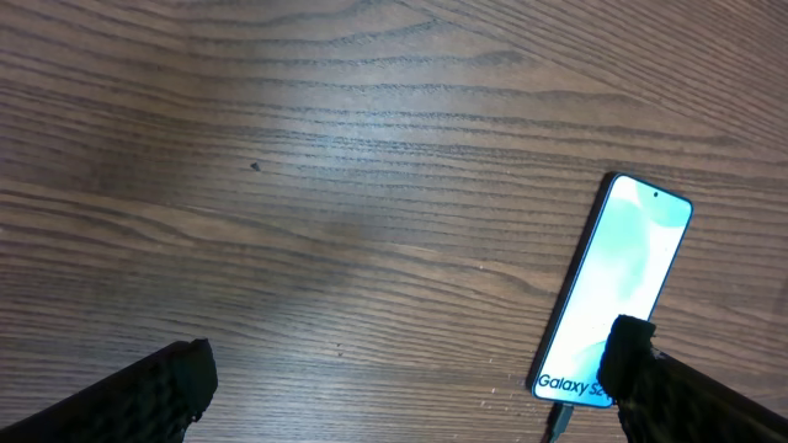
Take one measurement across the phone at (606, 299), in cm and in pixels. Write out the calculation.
Physical span ≈ 15.5 cm
Edges: (565, 402), (652, 185)
Apparent span = sqrt((652 - 565)^2 + (402 - 185)^2) = 234 px
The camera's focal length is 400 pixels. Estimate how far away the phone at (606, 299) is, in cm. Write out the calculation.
Distance = focal length * physical span / apparent span = 400 * 15.5 / 234 = 26.5 cm
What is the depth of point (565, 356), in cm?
26.3
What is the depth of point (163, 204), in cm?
18.3
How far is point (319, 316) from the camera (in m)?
0.216
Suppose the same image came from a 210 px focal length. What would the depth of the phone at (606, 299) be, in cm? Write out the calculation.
Distance = focal length * physical span / apparent span = 210 * 15.5 / 234 = 13.9 cm
